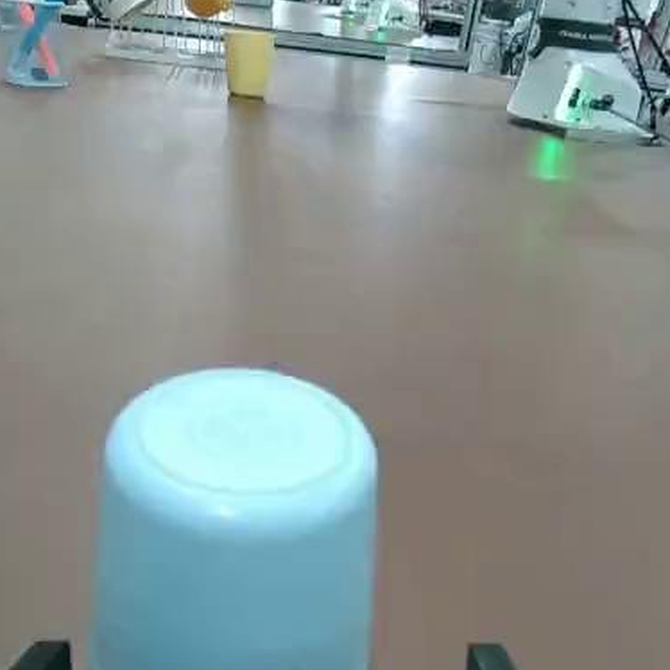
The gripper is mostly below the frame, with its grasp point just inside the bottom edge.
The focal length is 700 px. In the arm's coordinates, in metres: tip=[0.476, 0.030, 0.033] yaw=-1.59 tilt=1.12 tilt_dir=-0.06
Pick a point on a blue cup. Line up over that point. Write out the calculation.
Blue cup: at (239, 579)
Spot straight below the gripper: (272, 654)
Offset right in the picture ~ -0.008 m
Offset up in the picture ~ -0.009 m, after correcting for the viewing angle (in raw pixels, the point is above the landing spot)
Picture right, in the arm's axes = (cos(yaw), sin(yaw)) = (cos(-1.59), sin(-1.59)) = (-0.019, -1.000)
Picture up, in the arm's axes = (-sin(yaw), cos(yaw)) = (1.000, -0.019)
Move = offset right * picture right + offset up * picture up = -0.008 * (-0.019, -1.000) + (-0.009) * (1.000, -0.019) = (-0.009, 0.008) m
Goal = tip + move = (0.476, 0.030) + (-0.009, 0.008) = (0.467, 0.038) m
Length of the move = sqrt((-0.009)**2 + 0.008**2) = 0.012 m
Already lined up (within 0.02 m)? 0.012 < 0.02, so yes
